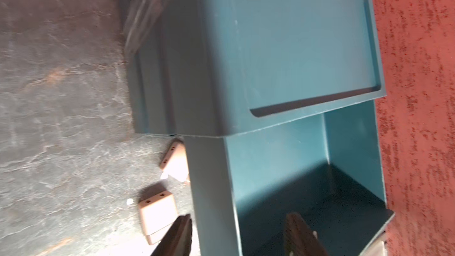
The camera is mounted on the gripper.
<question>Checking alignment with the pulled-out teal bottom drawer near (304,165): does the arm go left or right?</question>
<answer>Right</answer>
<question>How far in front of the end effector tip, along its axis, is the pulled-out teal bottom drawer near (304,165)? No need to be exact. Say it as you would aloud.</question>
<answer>Twelve centimetres</answer>
